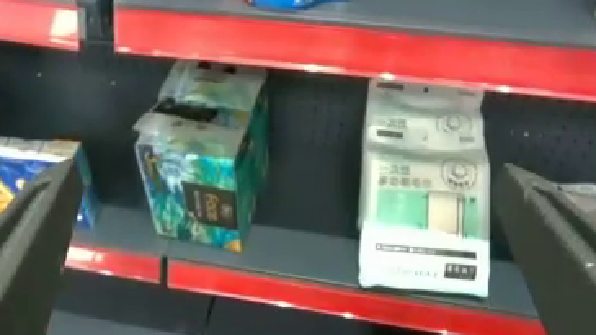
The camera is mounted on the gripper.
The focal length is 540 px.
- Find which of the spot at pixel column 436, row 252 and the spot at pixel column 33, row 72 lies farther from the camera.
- The spot at pixel column 33, row 72.
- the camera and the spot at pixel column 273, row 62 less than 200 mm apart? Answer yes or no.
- No.
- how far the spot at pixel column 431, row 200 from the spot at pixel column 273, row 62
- 369 mm.
